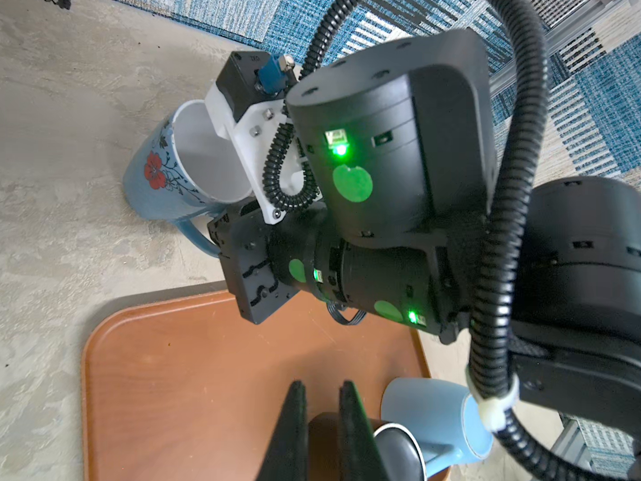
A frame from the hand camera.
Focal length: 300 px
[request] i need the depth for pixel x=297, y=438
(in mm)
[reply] 72 mm.
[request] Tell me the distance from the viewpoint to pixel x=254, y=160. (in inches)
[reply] 7.1 in.
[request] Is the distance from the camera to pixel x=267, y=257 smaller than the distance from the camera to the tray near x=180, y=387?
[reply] Yes.
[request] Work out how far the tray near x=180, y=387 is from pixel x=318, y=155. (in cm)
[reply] 25.4 cm.
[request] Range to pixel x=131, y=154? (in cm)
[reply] 31.5 cm.
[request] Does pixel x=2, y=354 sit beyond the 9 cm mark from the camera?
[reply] Yes.
